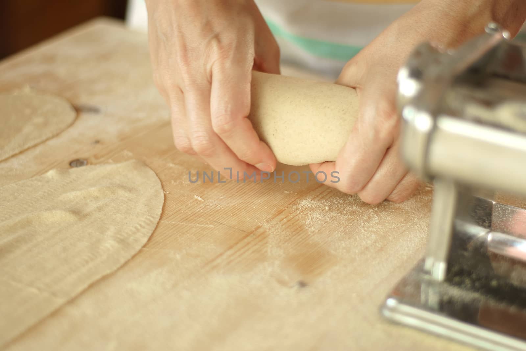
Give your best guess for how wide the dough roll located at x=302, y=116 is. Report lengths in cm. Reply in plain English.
6.3 cm or so.
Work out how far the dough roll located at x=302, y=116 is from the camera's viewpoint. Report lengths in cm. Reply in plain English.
The dough roll located at x=302, y=116 sits about 58.2 cm away.
